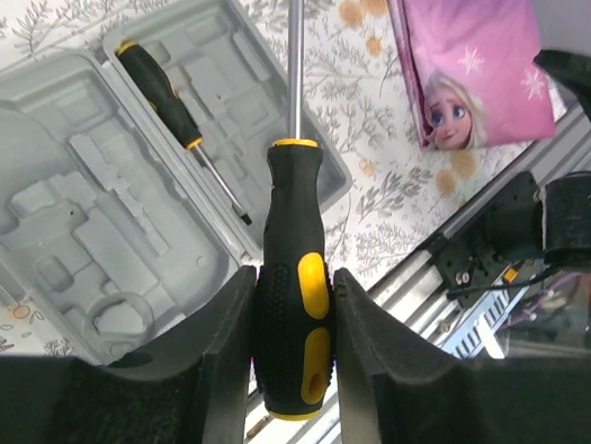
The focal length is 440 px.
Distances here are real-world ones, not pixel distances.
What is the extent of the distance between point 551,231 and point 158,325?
346mm

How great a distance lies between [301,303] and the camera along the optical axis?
0.124 meters

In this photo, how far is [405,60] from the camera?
46.3 cm

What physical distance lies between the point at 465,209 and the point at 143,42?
1.180 ft

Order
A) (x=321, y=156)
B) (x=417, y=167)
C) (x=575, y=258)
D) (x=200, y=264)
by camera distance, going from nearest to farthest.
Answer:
(x=321, y=156), (x=200, y=264), (x=575, y=258), (x=417, y=167)

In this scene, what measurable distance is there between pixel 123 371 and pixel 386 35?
471mm

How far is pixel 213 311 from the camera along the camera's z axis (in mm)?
102

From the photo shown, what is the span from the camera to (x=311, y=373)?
0.123 m

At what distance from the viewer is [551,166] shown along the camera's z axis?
567 millimetres

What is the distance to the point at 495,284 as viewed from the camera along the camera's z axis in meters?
0.479

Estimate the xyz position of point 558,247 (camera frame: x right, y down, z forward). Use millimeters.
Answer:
(235, 23, 383)

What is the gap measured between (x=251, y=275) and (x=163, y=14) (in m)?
0.276

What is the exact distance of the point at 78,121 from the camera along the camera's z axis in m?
0.308

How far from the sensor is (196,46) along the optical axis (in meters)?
0.351

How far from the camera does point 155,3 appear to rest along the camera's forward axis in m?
0.350

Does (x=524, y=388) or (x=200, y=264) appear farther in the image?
(x=200, y=264)

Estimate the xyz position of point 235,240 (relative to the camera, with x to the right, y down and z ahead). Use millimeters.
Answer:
(-45, 14, 334)

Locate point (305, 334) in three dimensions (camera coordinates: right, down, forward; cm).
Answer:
(0.3, 3.1, 12.3)

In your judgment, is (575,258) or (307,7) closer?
(575,258)

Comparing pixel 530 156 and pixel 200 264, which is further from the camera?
pixel 530 156

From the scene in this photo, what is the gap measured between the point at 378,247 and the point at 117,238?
0.775 feet

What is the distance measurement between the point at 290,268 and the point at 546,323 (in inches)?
19.98

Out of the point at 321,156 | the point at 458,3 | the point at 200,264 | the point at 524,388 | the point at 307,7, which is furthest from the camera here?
the point at 458,3
